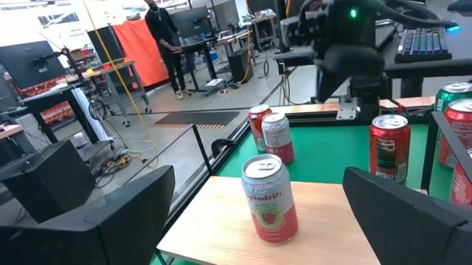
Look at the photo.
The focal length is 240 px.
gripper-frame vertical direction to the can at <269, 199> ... down
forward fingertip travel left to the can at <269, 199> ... 17.0 cm
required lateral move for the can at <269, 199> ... right
